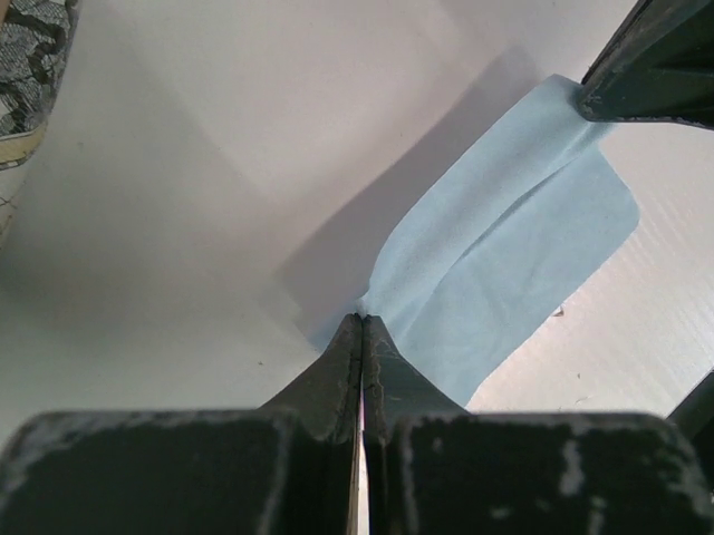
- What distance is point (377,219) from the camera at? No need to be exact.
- 18 centimeters.
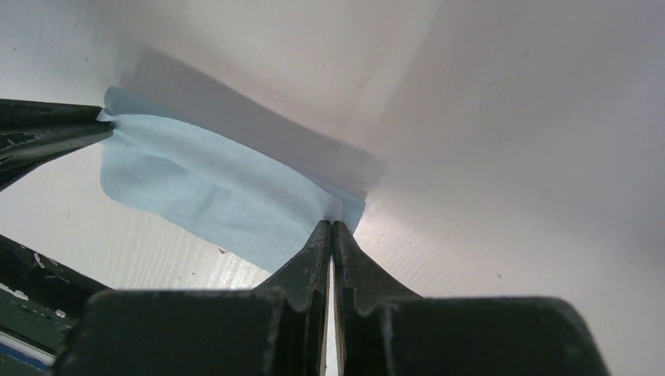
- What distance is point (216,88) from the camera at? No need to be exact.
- 16 centimeters.
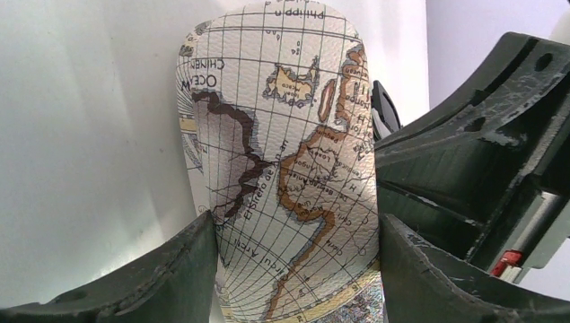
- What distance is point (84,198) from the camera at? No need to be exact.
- 13 centimeters.
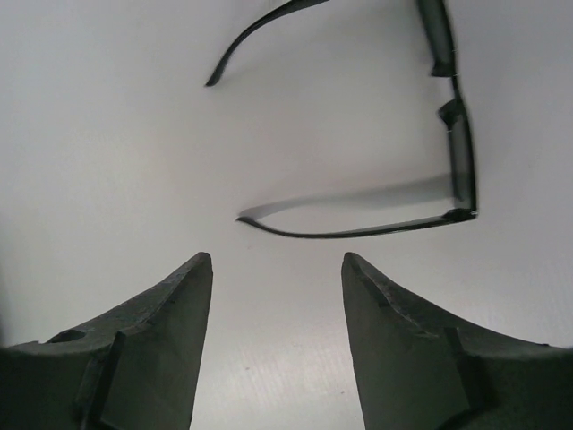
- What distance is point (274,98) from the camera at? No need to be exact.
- 26 centimeters.
